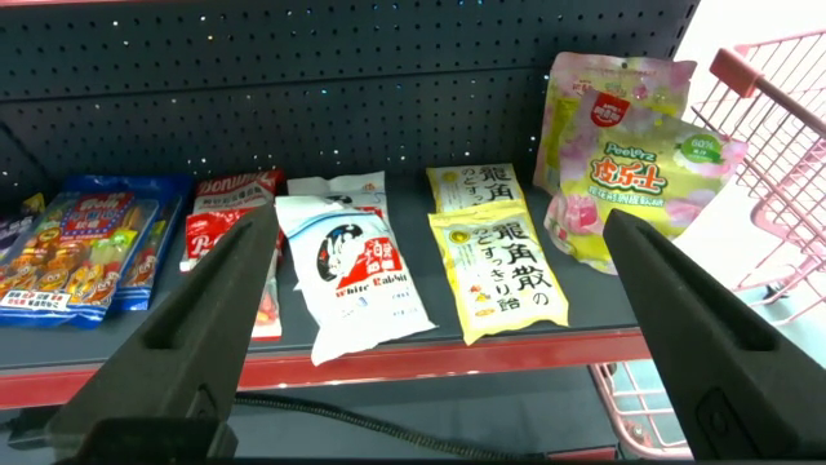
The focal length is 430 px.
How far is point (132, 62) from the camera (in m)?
0.486
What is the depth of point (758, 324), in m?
0.081
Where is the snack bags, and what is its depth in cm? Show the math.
Pixel: (349, 271)
Opposite edges: (297, 281), (396, 250)
Span in the image = √((396 - 297)² + (281 - 250)²) = 104 px
Actual span ≈ 11.4 cm
Depth = focal length × actual span / span in the image = 430 × 11.4 / 104 = 47.1 cm
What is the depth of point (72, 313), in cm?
45.0
